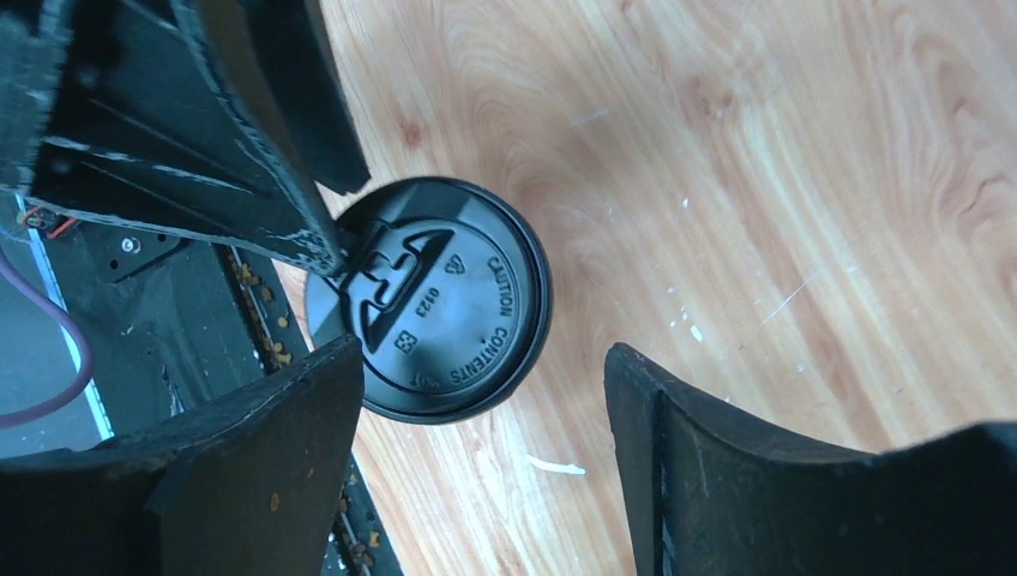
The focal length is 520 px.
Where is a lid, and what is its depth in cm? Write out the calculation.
Location: (439, 294)
Opposite edges: (359, 202), (509, 395)
Apparent size = sqrt((509 - 359)^2 + (395 - 202)^2) = 244 px
True size: about 8.5 cm
Depth = focal length * true size / apparent size = 520 * 8.5 / 244 = 18.1 cm
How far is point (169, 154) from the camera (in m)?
0.128
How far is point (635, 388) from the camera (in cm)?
10.8
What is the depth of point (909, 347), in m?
0.256
